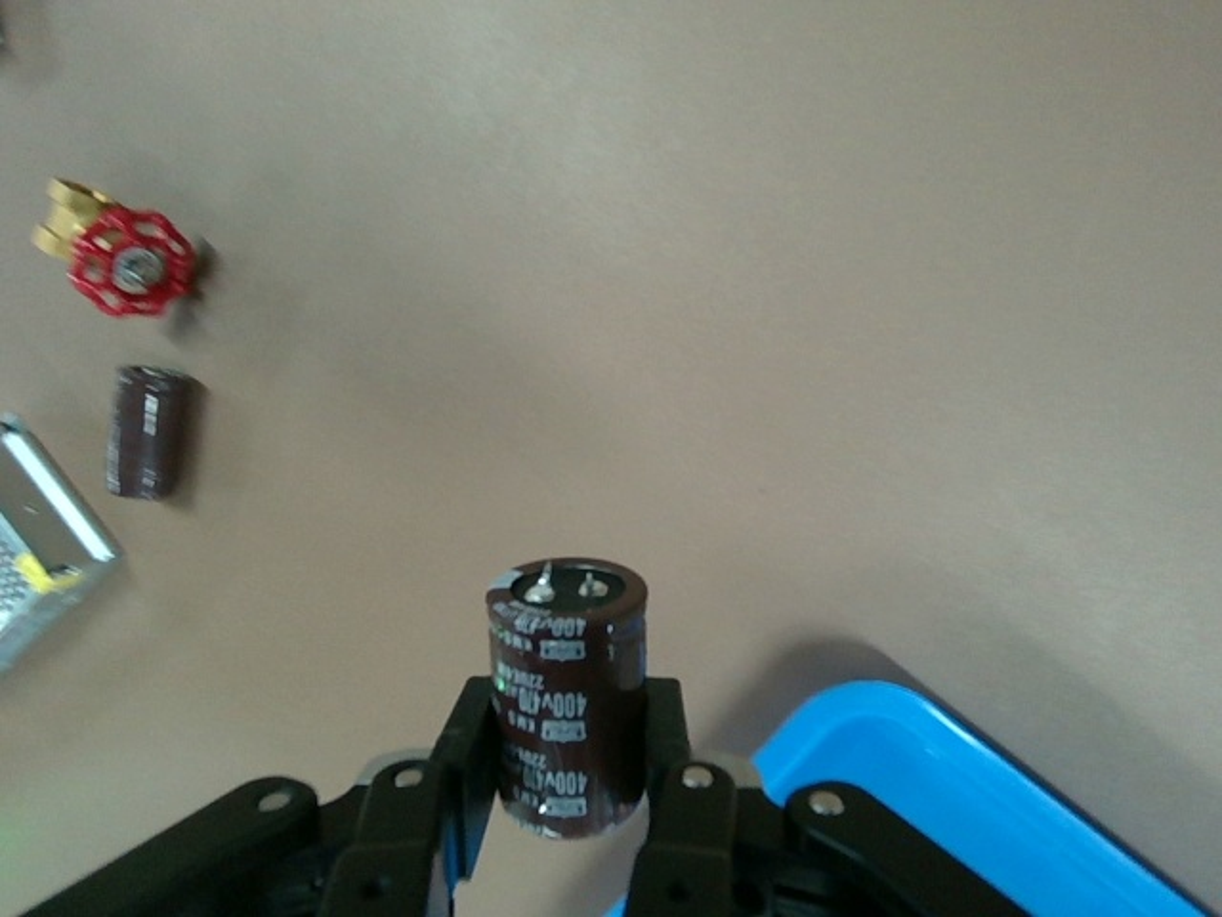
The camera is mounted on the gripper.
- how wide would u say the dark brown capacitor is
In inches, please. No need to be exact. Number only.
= 1
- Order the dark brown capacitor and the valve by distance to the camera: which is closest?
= dark brown capacitor
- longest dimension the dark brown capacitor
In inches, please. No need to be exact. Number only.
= 2
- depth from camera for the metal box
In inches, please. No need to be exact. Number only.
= 14
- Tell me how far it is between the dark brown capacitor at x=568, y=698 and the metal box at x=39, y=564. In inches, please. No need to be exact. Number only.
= 14
